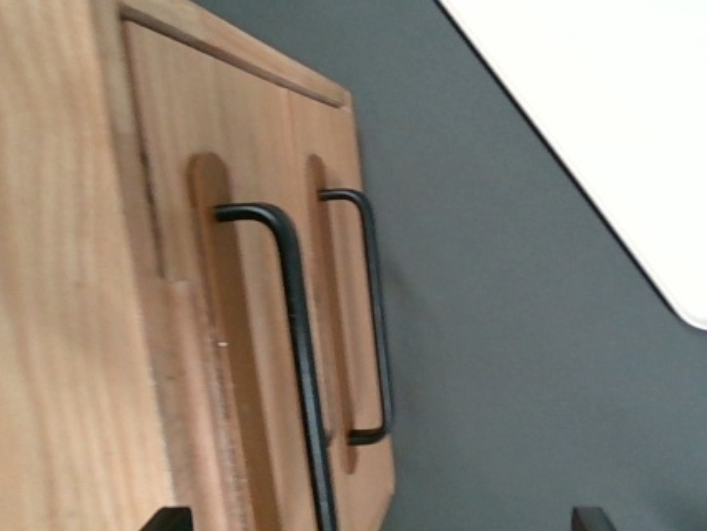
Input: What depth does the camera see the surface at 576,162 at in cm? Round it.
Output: 49
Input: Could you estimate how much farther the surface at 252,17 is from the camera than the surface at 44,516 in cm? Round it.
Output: 30
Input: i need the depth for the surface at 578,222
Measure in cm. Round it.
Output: 50
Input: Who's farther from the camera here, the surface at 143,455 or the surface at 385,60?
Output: surface at 385,60
